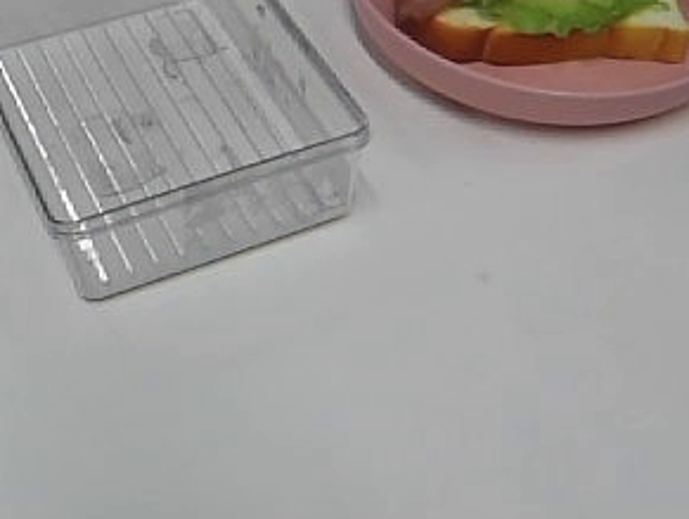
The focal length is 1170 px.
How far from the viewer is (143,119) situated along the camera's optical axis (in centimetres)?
54.4

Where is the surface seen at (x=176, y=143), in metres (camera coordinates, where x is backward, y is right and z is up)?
(-0.533, -0.076, 0.053)

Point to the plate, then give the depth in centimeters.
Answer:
(555, 93), 52.1 centimeters

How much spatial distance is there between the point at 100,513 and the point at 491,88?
25.6 centimetres

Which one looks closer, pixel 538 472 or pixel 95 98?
pixel 538 472

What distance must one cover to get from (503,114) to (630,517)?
206 mm

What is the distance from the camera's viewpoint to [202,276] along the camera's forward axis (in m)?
0.48

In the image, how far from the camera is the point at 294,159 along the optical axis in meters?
0.46

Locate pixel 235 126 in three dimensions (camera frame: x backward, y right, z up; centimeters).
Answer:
(-54.0, -5.0, 6.1)

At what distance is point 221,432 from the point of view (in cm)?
42.8

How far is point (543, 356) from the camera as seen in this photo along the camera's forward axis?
0.45m

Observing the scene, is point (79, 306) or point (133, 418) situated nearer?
point (133, 418)

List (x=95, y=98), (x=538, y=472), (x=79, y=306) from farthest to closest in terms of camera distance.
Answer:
1. (x=95, y=98)
2. (x=79, y=306)
3. (x=538, y=472)

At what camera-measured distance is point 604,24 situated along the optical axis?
55.7 cm

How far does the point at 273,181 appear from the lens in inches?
18.47

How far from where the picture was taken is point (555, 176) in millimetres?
524

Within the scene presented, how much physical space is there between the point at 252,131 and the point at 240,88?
0.100 ft

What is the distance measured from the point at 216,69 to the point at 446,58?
0.364ft
